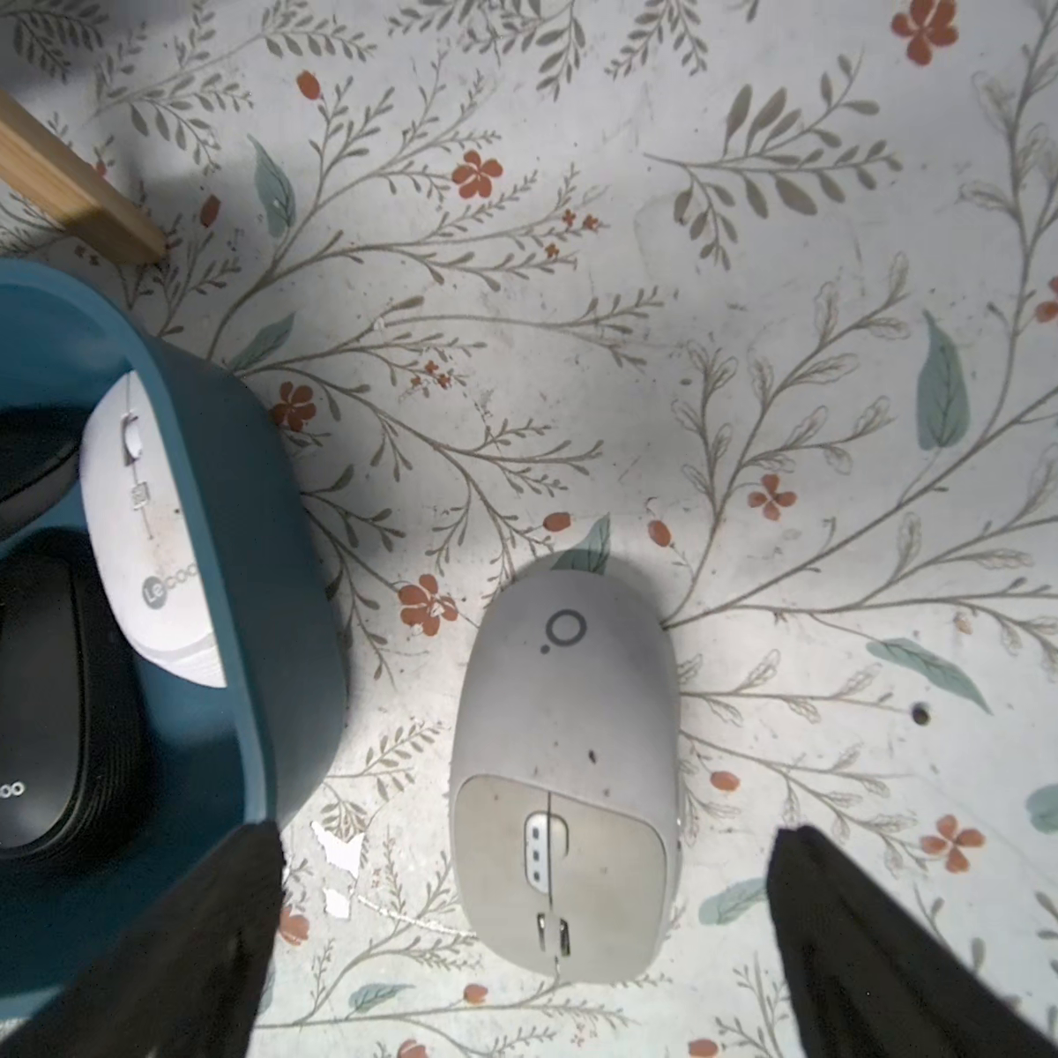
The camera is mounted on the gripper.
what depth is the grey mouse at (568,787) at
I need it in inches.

5.8

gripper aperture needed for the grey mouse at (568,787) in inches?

2.4

